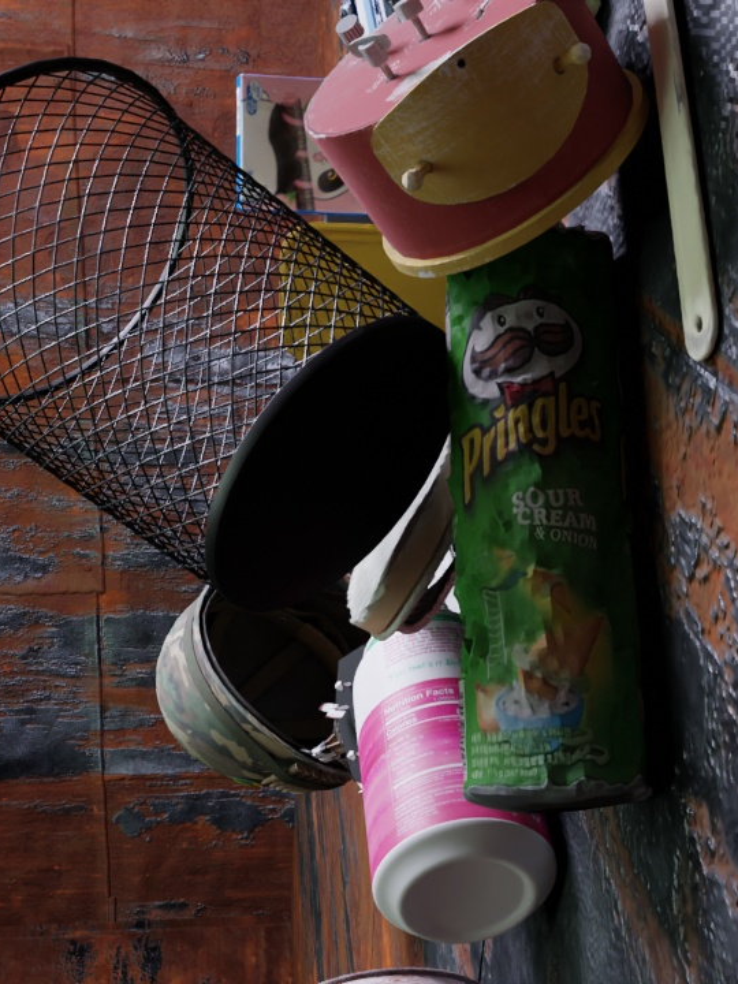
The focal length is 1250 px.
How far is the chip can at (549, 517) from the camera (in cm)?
48.6
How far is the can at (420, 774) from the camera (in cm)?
64.8
